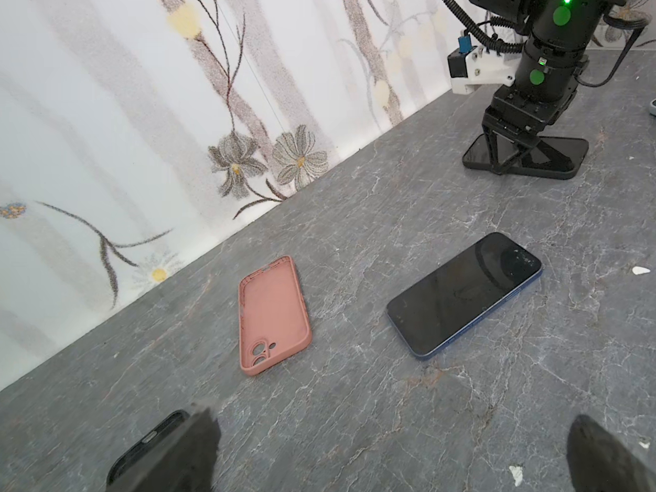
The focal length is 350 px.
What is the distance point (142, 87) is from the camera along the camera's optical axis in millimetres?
533

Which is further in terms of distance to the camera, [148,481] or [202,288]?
[202,288]

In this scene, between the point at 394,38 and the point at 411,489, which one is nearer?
the point at 411,489

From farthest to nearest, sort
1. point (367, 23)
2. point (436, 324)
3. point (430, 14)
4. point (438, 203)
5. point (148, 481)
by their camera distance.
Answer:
1. point (430, 14)
2. point (367, 23)
3. point (438, 203)
4. point (436, 324)
5. point (148, 481)

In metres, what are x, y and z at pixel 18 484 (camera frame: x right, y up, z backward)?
(-0.296, -0.218, -0.422)

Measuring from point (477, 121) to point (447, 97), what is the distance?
14.2 centimetres

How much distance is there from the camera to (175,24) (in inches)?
20.51

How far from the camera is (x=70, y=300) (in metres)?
0.60

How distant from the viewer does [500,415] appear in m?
0.24

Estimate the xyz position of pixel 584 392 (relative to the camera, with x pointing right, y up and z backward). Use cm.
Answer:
(18.1, -9.7, -22.4)

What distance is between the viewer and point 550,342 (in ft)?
0.84

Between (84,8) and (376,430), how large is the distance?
56.4 centimetres

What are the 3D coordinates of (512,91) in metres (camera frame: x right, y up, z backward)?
(0.202, 0.159, -0.348)

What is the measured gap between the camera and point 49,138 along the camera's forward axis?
20.37 inches

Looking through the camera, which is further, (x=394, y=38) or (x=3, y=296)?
(x=394, y=38)

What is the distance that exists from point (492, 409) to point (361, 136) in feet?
1.79

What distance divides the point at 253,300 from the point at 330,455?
0.709 ft

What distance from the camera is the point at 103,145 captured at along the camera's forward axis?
54.1 cm

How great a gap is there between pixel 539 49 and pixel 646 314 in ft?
0.78

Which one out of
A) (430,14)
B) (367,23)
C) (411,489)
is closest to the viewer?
(411,489)

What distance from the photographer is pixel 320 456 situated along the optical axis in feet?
0.95

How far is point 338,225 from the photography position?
500 mm

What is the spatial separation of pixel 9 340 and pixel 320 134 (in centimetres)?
52.9
